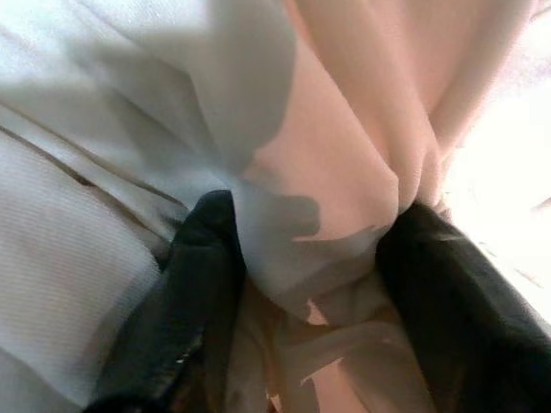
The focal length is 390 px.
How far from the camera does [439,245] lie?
6.6 centimetres

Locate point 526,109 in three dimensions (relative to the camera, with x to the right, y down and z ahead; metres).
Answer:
(0.061, -0.023, 0.092)

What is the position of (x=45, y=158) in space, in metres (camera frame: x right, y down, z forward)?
(-0.044, -0.009, 0.075)

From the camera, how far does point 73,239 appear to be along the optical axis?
67 millimetres

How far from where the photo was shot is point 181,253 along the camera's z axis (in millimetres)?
62

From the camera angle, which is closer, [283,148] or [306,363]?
[283,148]

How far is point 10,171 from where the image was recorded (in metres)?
0.070

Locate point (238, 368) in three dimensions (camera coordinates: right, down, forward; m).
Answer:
(-0.008, 0.035, 0.084)

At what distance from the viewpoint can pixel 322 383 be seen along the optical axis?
0.301 feet

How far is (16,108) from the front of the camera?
7.5cm

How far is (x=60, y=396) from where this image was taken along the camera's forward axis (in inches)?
2.45

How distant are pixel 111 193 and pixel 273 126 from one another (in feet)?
0.118

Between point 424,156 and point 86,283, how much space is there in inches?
2.55

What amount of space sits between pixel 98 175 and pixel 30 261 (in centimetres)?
2.1

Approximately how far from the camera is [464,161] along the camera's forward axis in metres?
0.098

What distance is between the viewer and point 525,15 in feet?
0.239

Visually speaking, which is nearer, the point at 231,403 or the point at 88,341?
the point at 88,341

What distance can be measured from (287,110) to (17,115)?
0.175 ft

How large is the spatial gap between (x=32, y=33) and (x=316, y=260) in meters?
0.069

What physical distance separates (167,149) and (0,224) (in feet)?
0.104
